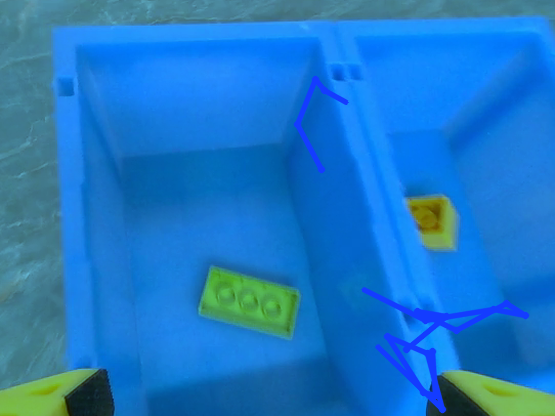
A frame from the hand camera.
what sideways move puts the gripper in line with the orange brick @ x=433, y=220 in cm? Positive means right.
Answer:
+12.4
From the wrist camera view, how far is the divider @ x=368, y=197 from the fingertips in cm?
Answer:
13.0
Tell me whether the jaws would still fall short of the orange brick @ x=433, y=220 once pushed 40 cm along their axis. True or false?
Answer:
False
